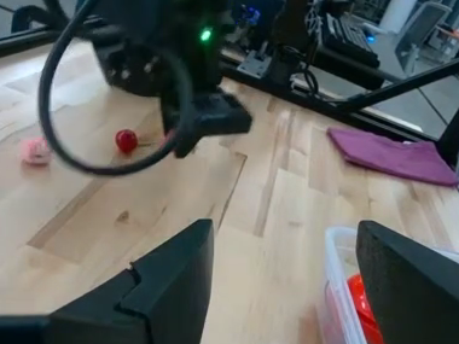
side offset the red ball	15.0cm to the left.
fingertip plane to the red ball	32.0cm.
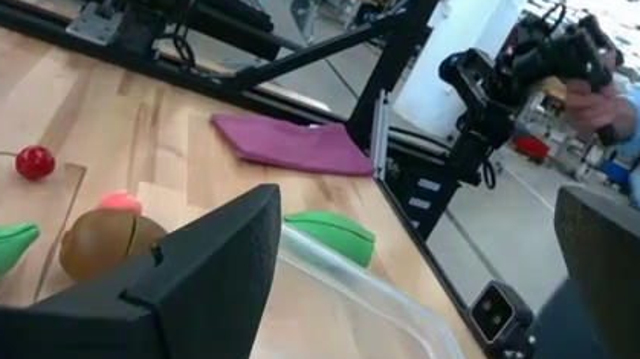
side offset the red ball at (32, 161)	27.7cm to the left.
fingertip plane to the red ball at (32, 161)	24.9cm.
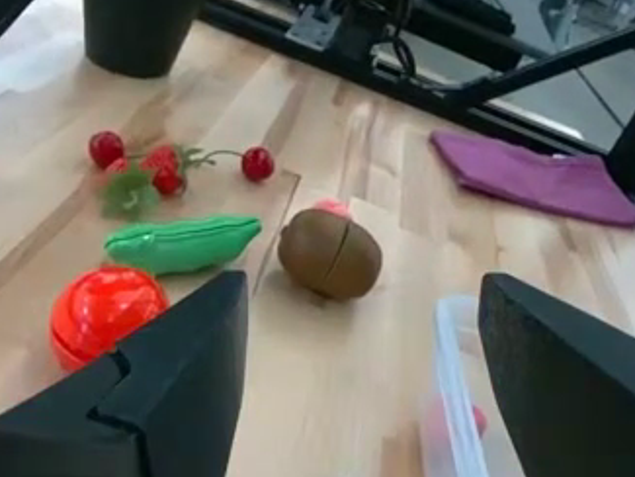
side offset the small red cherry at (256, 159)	5.1cm to the left.
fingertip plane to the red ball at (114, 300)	15.4cm.
